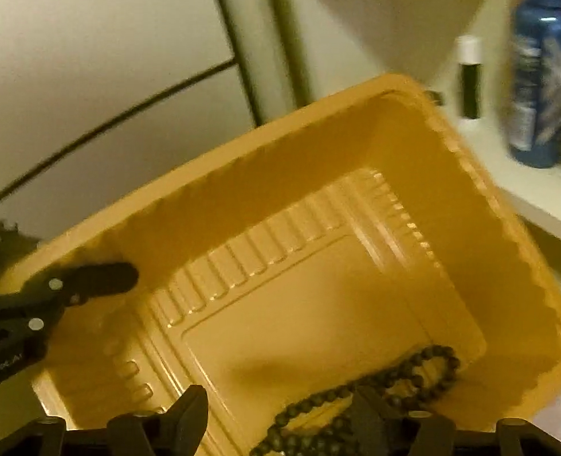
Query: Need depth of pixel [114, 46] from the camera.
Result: about 44.7 cm
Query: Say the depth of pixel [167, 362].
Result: about 24.8 cm
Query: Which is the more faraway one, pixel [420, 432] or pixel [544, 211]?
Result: pixel [544, 211]
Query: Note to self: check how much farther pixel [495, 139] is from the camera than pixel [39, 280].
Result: about 10.5 cm
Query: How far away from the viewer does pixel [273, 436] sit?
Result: about 24.0 cm
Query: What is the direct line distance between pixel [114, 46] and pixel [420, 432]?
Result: about 50.0 cm
